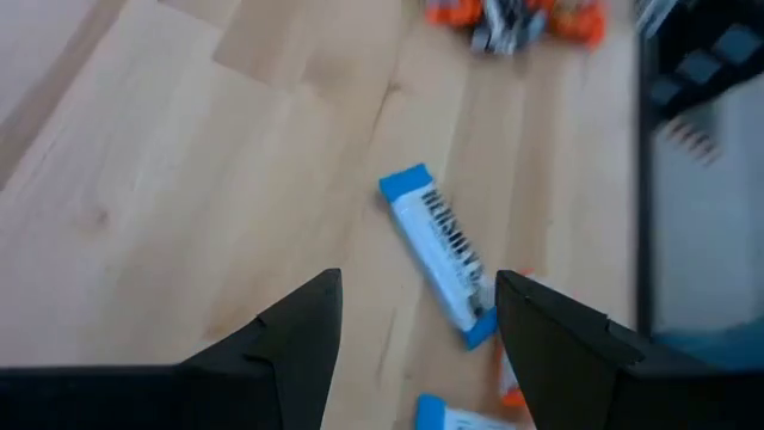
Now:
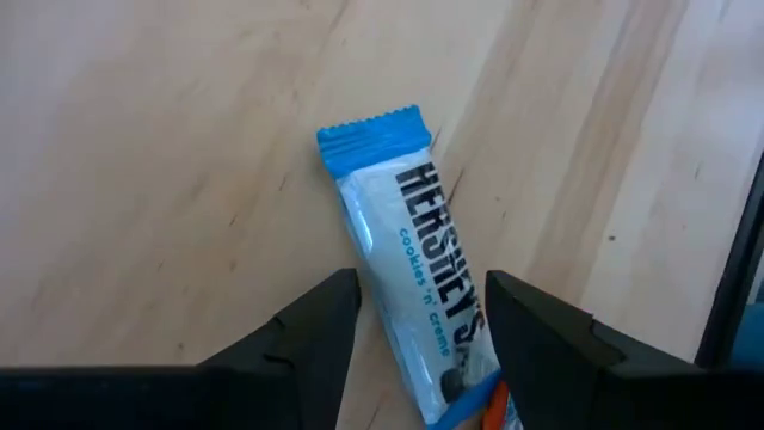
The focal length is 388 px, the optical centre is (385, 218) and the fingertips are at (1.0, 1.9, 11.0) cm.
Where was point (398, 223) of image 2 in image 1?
[426, 219]
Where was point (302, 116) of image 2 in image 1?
[366, 177]
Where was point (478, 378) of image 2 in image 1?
[487, 305]
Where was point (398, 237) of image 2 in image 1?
[426, 225]
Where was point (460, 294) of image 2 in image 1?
[469, 254]
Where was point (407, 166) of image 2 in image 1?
[426, 191]
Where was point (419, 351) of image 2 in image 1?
[447, 283]
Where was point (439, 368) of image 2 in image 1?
[463, 294]
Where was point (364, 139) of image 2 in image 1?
[401, 181]
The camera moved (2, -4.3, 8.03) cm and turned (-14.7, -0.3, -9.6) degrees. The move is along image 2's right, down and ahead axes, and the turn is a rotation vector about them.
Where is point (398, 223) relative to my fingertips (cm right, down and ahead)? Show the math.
Match in image 1: (426, 219)
Lens distortion: small
Without the rotation = (426, 219) rotated by (14.7, 0.3, 9.6) degrees = (437, 125)
Shift in y = 125 − 223 = -98 px
Pixels from centre = 125 − 218 = -93 px
Depth = (focal length × move down − pixels from centre × move ahead) ÷ shift = (388 × (-4.3) − (-93) × 8.03) ÷ (-98) = (-1668.4 − (-746.79)) ÷ (-98) = -921.61 ÷ (-98) = 9.4 cm
Right of the camera = (x − centre x) × depth ÷ focal length = (398 − 385) × 9.4 ÷ 388 = 0.3 cm
Down from the camera = (y − centre y) × depth ÷ focal length = (223 − 218) × 9.4 ÷ 388 = 0.1 cm
From the fingertips = (right, down, depth) − fingertips = (0.3, 0.1, 9.4) − (1.0, 1.9, 11.0) = (-0.7, -1.8, -1.6) cm
Would closing now pinch that exact spot? no
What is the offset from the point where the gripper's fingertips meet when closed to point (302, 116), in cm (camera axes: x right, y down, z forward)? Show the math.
Match in image 1: (366, 177)
Lens distortion: small
Without the rotation = (366, 177) rotated by (14.7, 0.3, 9.6) degrees = (383, 69)
Shift in x = 383 − 302 = 81 px
Pixels from centre = 383 − 385 = -2 px
Depth = (focal length × move right − pixels from centre × move ahead) ÷ shift = (388 × 2 − (-2) × 8.03) ÷ 81 = (776 − (-16.06)) ÷ 81 = 792.06 ÷ 81 = 9.8 cm
Right of the camera = (x − centre x) × depth ÷ focal length = (302 − 385) × 9.8 ÷ 388 = -2.1 cm
Down from the camera = (y − centre y) × depth ÷ focal length = (116 − 218) × 9.8 ÷ 388 = -2.6 cm
From the fingertips = (right, down, depth) − fingertips = (-2.1, -2.6, 9.8) − (1.0, 1.9, 11.0) = (-3.1, -4.5, -1.2) cm
Would closing now pinch that exact spot? no
